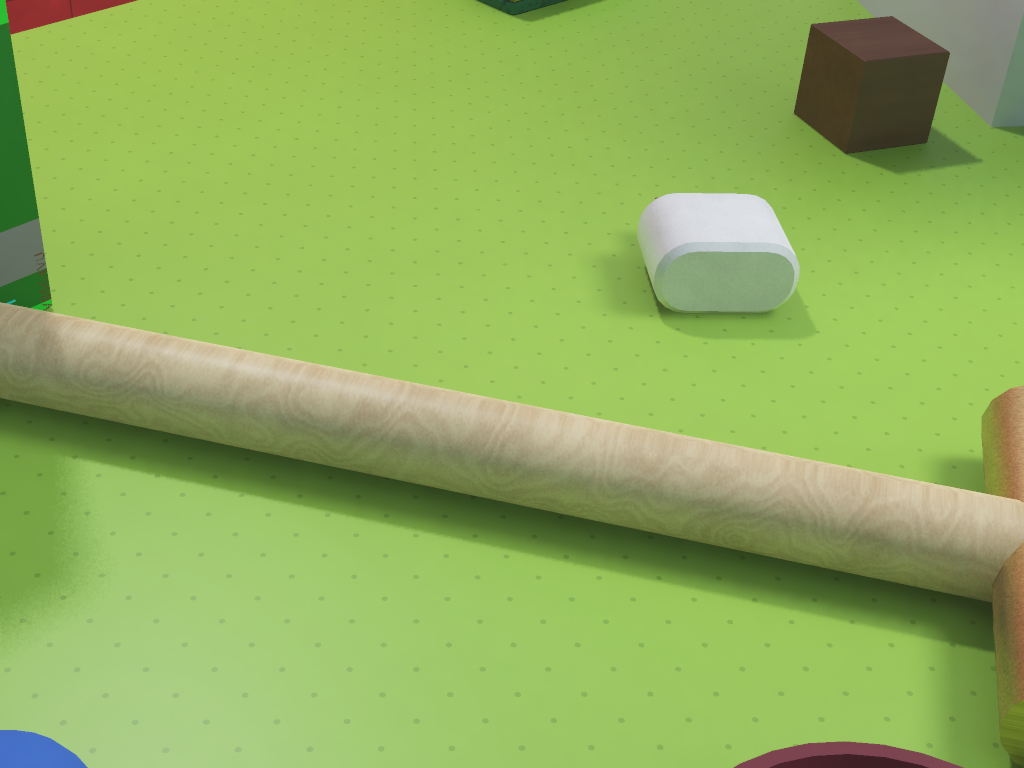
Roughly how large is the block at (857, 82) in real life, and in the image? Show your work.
Actual size ~ 5.3 cm
Edges: (802, 71), (937, 98)
Size in the image = sqrt((937 - 802)**2 + (98 - 71)**2) = 138 px
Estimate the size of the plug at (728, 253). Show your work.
Actual size ~ 4.6 cm
Edges: (642, 252), (794, 254)
Size in the image = sqrt((794 - 642)**2 + (254 - 252)**2) = 152 px
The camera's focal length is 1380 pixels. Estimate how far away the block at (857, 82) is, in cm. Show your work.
Distance from the camera = focal length * actual size / size in the image = 1380 * 5.3 / 138 = 53.0 cm
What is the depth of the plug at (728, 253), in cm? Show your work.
Distance from the camera = focal length * actual size / size in the image = 1380 * 4.6 / 152 = 41.8 cm
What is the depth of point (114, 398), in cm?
35.2
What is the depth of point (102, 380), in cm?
35.1
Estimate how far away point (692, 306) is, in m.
0.426
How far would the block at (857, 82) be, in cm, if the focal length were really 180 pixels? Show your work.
Distance from the camera = focal length * actual size / size in the image = 180 * 5.3 / 138 = 6.9 cm
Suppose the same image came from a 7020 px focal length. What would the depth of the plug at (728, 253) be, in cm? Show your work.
Distance from the camera = focal length * actual size / size in the image = 7020 * 4.6 / 152 = 212.4 cm
